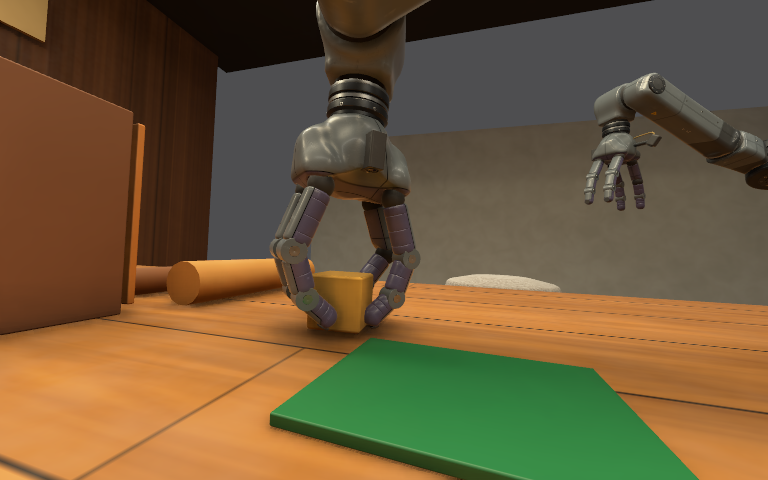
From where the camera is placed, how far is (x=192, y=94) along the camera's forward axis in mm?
3297

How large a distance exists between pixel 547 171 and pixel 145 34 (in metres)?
5.976

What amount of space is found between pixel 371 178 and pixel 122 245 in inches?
10.97

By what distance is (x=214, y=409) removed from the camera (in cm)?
13.7

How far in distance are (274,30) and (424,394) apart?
3999 millimetres

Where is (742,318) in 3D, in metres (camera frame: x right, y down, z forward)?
(0.498, 0.109, 0.403)

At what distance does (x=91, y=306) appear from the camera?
0.285 metres

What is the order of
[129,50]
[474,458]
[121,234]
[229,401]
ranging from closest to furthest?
[474,458], [229,401], [121,234], [129,50]

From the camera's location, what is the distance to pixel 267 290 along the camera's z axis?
51.3 centimetres

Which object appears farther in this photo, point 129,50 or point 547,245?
point 547,245

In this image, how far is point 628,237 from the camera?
4991 mm

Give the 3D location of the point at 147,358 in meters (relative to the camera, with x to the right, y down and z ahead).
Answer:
(-0.159, 0.080, 0.195)

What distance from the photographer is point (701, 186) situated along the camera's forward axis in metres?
4.744

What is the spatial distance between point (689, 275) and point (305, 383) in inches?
268.39

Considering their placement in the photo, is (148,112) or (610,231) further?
(610,231)

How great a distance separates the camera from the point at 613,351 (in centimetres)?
24.2

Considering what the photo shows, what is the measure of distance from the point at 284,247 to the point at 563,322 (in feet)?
1.067

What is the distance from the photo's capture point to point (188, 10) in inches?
114.82

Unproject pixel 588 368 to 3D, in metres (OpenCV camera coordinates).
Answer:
(0.132, 0.083, 0.188)

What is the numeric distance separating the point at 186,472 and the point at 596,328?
0.373 metres

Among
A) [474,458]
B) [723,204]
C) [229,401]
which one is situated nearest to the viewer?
[474,458]

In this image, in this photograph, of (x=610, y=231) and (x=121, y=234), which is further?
(x=610, y=231)

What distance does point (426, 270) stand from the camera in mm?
5923
